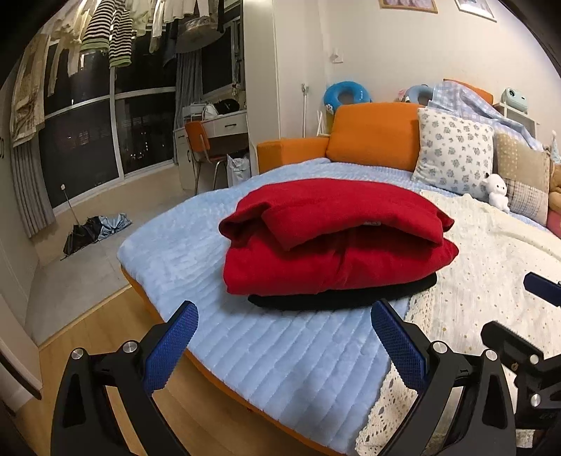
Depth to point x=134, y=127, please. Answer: 1676 millimetres
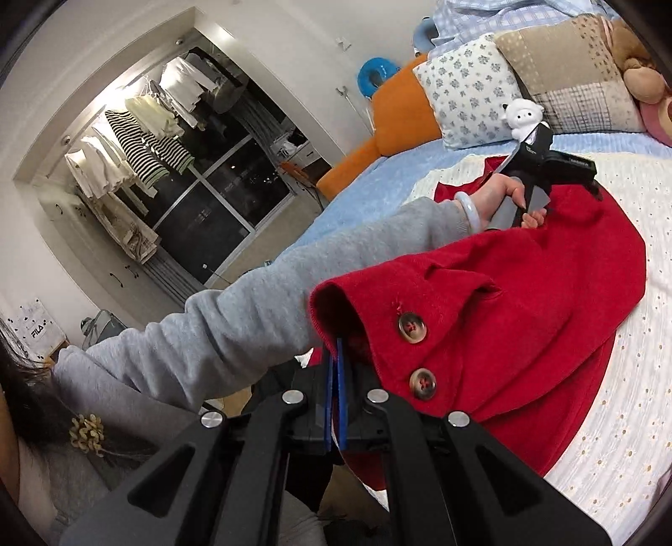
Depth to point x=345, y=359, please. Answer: 99 millimetres
